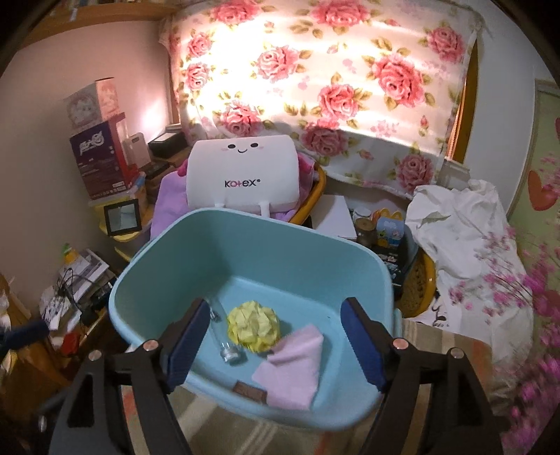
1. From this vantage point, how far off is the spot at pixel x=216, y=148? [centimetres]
Maybe 66.0 centimetres.
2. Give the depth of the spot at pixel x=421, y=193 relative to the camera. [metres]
About 0.639 metres from the camera.
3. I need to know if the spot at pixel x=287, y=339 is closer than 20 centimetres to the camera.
No.
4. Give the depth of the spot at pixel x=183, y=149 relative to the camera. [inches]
I'd estimate 41.3 inches.
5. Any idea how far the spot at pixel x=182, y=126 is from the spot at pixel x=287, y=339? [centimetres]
Looks like 117.2 centimetres.
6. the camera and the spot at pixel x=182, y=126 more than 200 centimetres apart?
No.
